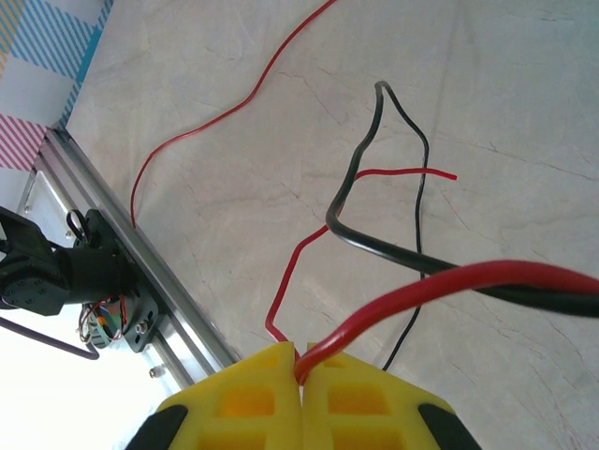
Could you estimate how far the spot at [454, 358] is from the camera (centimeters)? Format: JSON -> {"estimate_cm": 23.0}
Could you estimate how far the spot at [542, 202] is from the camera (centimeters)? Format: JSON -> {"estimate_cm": 21.0}
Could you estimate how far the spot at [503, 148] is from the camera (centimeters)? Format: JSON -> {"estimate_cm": 22.3}
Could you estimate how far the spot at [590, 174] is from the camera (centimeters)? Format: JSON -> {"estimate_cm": 19.9}
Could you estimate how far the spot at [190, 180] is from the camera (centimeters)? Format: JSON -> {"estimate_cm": 38.4}
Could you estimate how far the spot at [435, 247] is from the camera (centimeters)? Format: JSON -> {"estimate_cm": 24.2}
